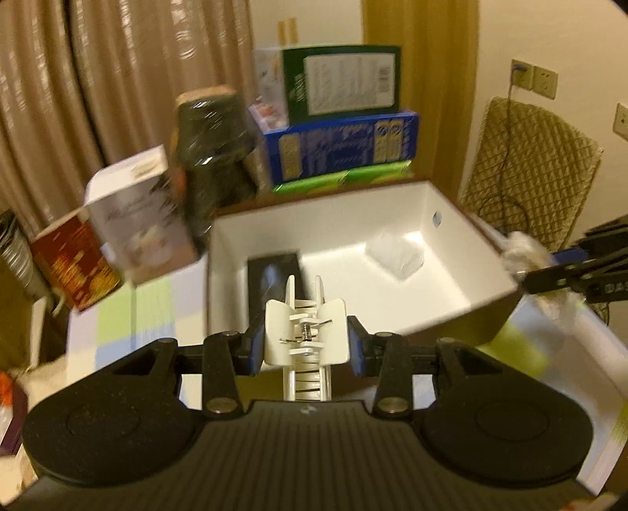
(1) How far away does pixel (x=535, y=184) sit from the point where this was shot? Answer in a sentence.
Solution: Pixel (x=535, y=184) lies at roughly 68.6 cm from the camera.
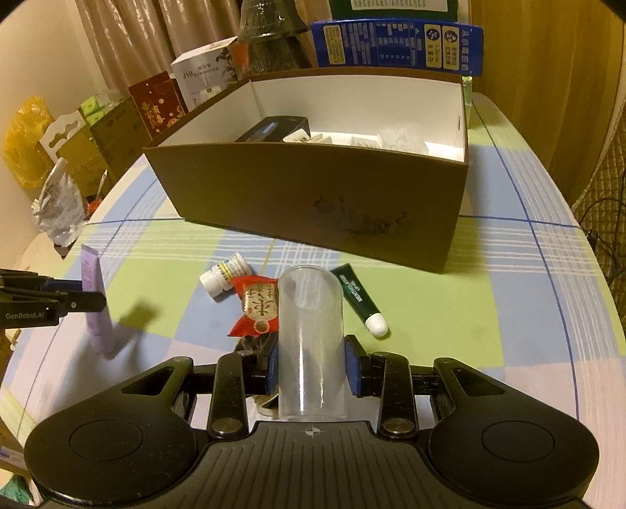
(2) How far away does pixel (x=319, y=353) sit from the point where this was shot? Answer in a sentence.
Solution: Pixel (x=319, y=353) lies at roughly 11.6 cm from the camera.
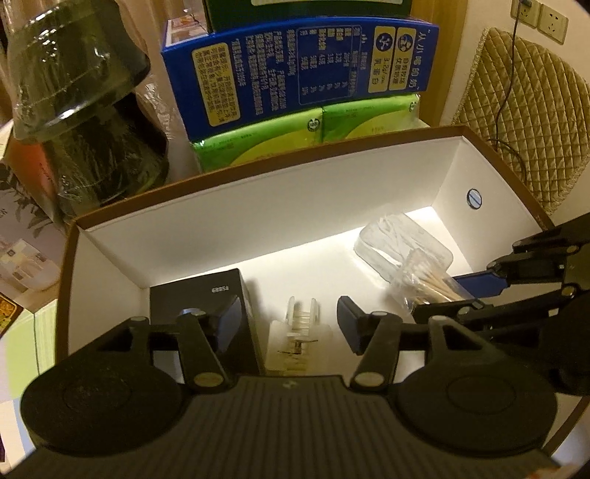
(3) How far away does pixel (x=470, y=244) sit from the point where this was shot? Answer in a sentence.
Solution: Pixel (x=470, y=244) lies at roughly 24.2 cm from the camera.
